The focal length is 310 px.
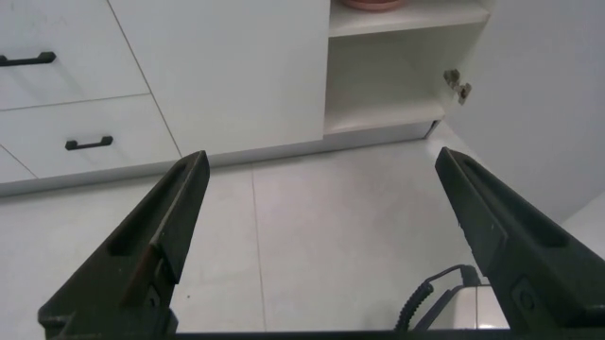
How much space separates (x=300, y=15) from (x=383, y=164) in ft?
1.679

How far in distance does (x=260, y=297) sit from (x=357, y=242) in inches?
10.64

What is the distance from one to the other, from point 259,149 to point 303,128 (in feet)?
0.528

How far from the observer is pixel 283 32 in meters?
0.612

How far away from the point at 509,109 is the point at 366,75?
1.482 feet

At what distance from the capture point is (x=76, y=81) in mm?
611

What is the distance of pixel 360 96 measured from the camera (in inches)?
37.52

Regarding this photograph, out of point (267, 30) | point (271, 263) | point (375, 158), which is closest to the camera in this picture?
point (267, 30)

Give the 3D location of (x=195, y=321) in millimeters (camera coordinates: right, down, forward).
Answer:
(-228, 321, 665)

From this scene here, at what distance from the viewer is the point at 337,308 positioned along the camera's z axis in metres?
0.680

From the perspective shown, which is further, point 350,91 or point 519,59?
point 350,91

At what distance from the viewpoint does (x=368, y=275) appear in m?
0.728

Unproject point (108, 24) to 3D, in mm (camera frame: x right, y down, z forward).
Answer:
(-337, -261, 539)

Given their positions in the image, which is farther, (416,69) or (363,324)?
(416,69)

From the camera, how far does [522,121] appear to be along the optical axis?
26.45 inches

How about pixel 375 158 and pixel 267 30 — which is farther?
pixel 375 158

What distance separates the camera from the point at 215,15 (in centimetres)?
56.2

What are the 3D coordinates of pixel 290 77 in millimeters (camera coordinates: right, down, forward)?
(-22, -213, 697)

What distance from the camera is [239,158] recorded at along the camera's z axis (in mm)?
923

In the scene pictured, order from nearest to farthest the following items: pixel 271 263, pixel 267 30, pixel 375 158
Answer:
pixel 267 30
pixel 271 263
pixel 375 158

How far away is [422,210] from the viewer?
843 millimetres

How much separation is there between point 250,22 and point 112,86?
313 millimetres

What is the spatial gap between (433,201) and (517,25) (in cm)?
45.3
